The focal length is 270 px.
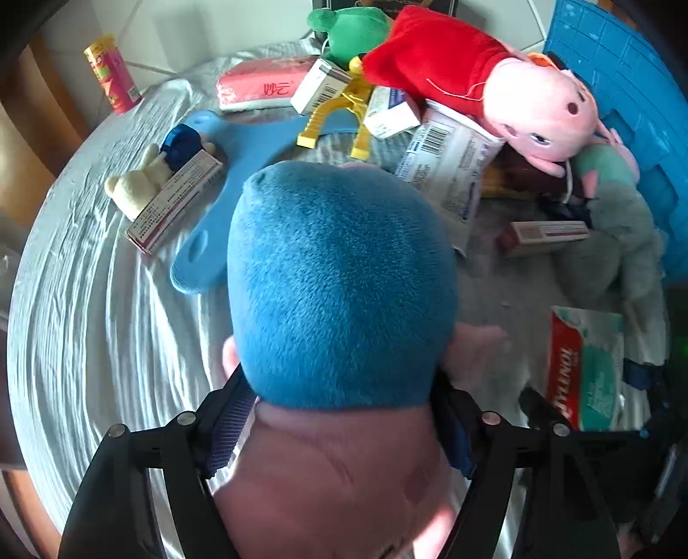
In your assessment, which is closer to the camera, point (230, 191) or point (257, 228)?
point (257, 228)

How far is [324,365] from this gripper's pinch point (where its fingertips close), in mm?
56

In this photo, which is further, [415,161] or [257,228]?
[415,161]

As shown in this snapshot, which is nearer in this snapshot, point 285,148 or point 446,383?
point 446,383

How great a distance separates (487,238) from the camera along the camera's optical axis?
0.591 ft

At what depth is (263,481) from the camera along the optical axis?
63 mm

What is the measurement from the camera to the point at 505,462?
5.1 centimetres

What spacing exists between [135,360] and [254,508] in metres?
0.161

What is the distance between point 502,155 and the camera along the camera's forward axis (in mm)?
176

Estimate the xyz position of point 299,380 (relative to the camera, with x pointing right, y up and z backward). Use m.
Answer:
(-0.012, -0.027, -0.079)

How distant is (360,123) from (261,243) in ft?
0.626

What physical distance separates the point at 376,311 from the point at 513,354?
0.134 metres

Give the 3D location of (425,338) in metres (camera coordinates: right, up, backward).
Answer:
(0.028, -0.015, -0.083)

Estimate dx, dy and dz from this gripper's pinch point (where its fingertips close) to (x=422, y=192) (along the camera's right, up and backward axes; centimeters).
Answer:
(5.9, 10.6, -4.2)

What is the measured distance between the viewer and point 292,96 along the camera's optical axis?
0.757 ft

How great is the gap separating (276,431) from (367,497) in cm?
3.8

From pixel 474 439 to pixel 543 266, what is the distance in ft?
0.583

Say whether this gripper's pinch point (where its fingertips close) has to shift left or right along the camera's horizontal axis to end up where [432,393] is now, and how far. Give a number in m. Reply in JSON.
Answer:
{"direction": "right", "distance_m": 0.036}

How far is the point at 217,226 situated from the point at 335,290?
14.3 centimetres

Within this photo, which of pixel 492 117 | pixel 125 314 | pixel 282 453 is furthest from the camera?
pixel 125 314

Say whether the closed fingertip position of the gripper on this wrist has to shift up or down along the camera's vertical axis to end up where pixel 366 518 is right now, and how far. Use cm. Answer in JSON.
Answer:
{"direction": "down", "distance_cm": 3.2}

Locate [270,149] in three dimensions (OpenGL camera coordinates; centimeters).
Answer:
(-6.0, 12.7, -20.4)

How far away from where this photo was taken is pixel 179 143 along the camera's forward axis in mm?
180

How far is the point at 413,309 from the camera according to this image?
0.264 ft

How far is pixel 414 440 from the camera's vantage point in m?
0.080

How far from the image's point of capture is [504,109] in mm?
121

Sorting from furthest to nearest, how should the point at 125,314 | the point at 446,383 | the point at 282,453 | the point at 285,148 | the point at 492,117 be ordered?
1. the point at 285,148
2. the point at 125,314
3. the point at 492,117
4. the point at 446,383
5. the point at 282,453
